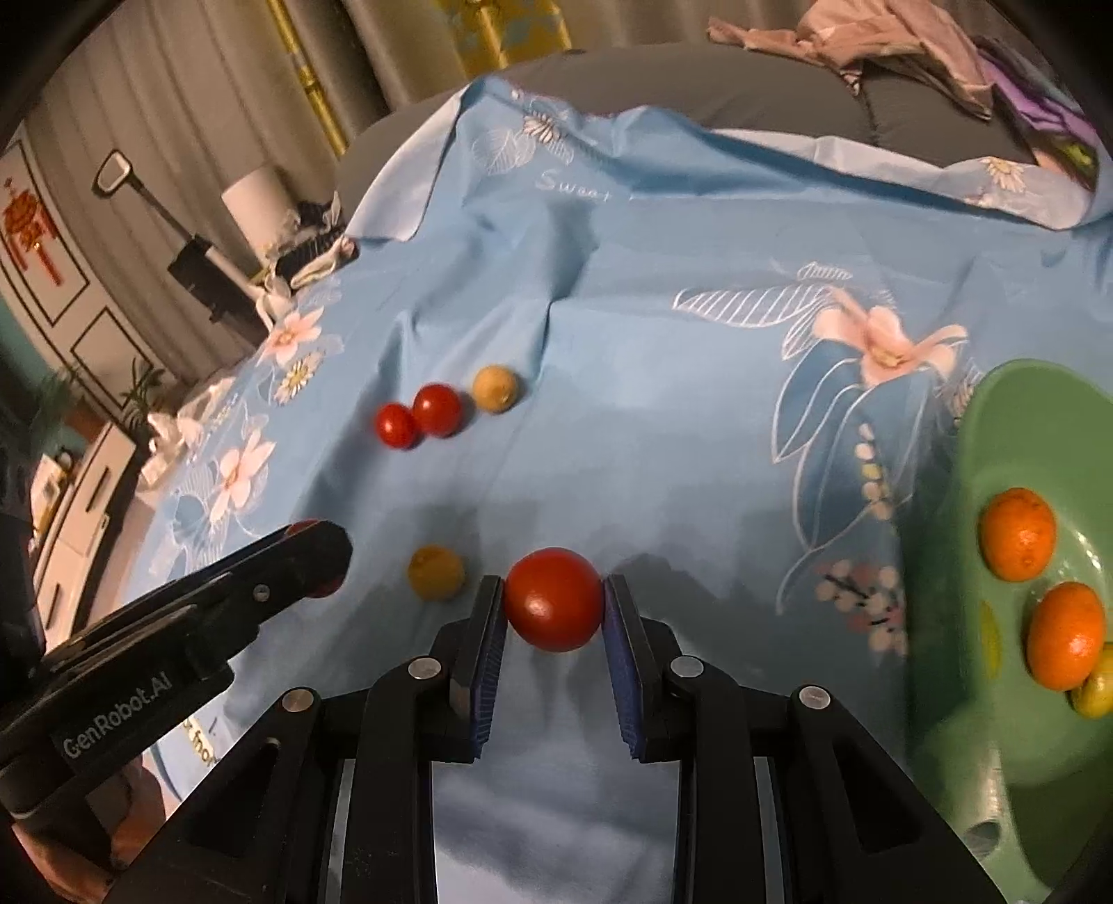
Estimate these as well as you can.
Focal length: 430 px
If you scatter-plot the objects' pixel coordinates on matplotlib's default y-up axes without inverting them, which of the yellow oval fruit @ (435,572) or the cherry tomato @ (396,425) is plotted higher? The yellow oval fruit
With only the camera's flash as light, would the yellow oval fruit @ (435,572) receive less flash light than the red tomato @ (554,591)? Yes
